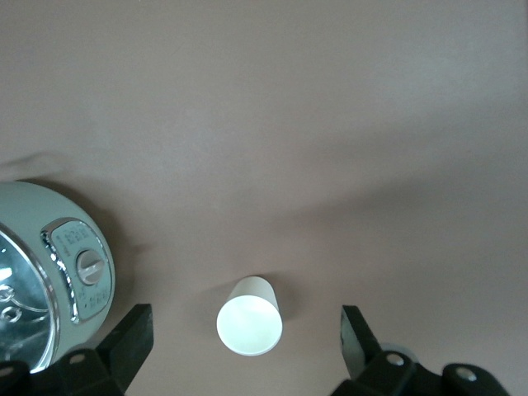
<question>Could you tell me how far to the left or right the cooker located at x=42, y=272 is from the fingers?</question>
<answer>left: 214 mm</answer>
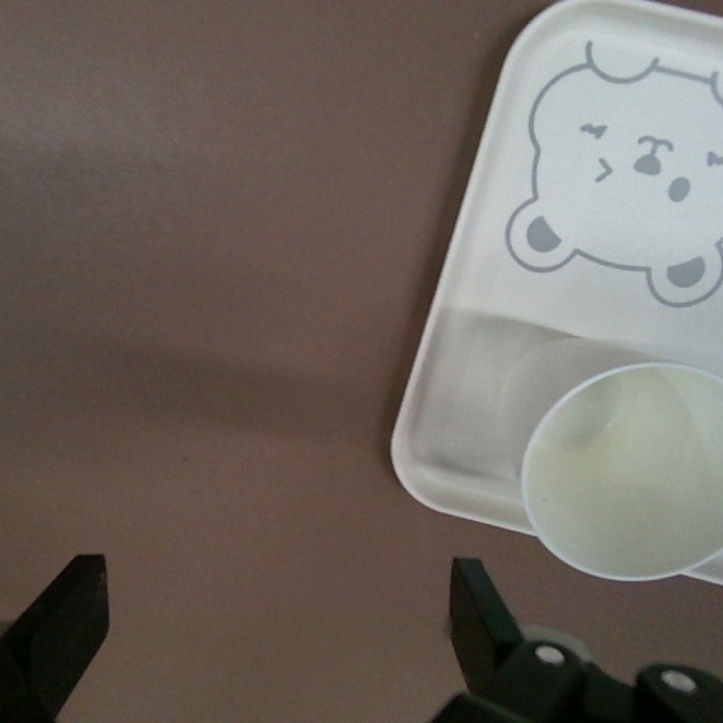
<question>Could you tell me how far to the left or right the cream bear tray located at x=476, y=378 is from the fingers?</question>
<answer>right: 84 mm</answer>
